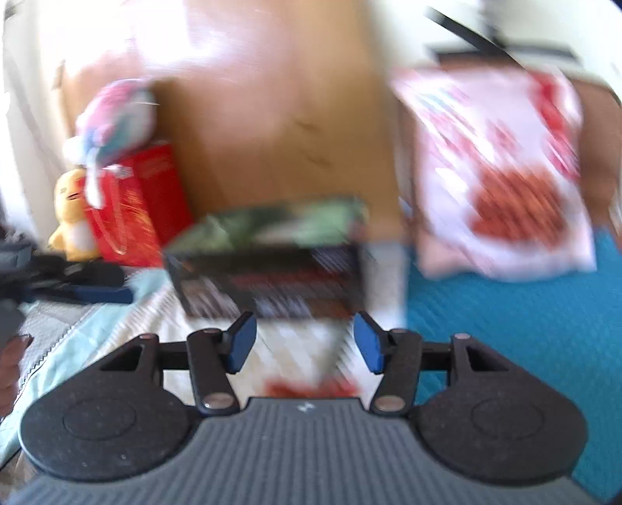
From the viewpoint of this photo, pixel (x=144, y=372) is six centimetres away.
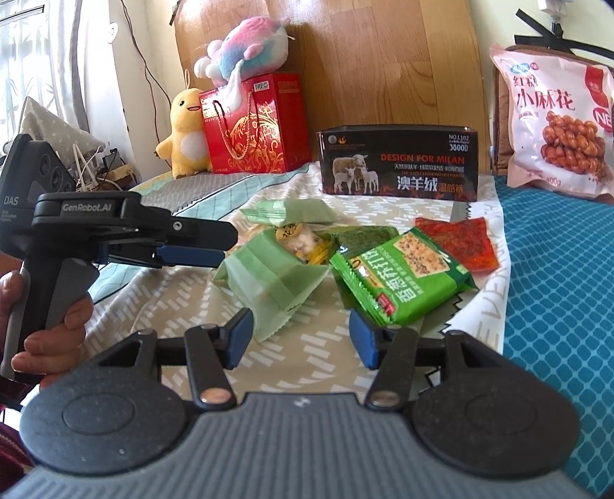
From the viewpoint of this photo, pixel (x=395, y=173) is thirty-two centimetres away.
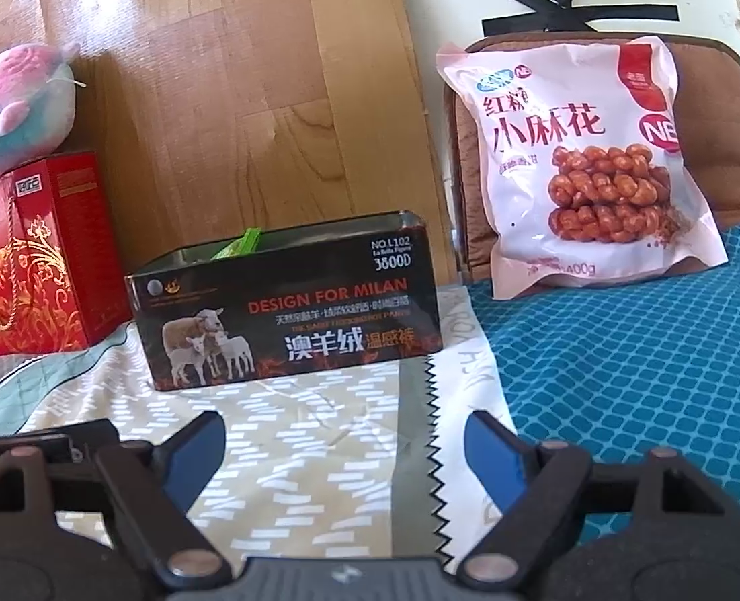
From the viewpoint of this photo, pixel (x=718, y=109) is forty-three centimetres away.
